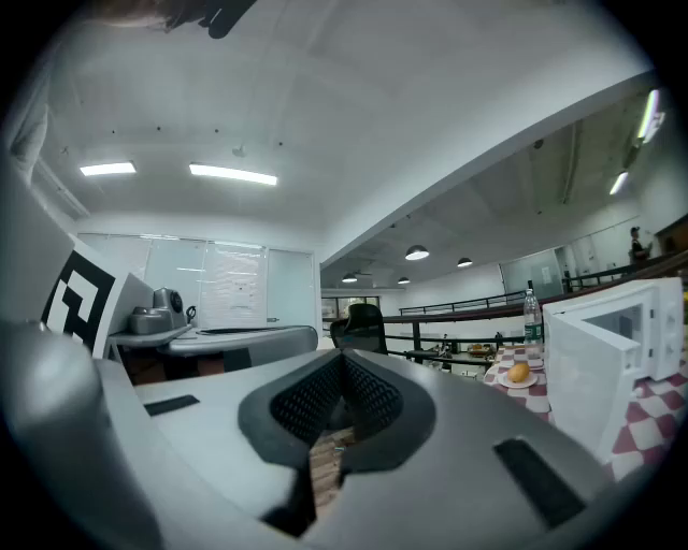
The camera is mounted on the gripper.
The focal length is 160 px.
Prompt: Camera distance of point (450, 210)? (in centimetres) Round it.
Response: Looks like 325cm.

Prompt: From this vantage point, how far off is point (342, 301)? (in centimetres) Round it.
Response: Approximately 649cm.

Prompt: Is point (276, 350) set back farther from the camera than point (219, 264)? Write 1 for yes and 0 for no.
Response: 0

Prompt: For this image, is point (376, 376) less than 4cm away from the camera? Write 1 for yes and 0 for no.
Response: 0

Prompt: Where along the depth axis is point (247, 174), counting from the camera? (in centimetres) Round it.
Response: The camera is 175cm from point (247, 174).

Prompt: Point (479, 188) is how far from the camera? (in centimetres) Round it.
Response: That's 253cm.

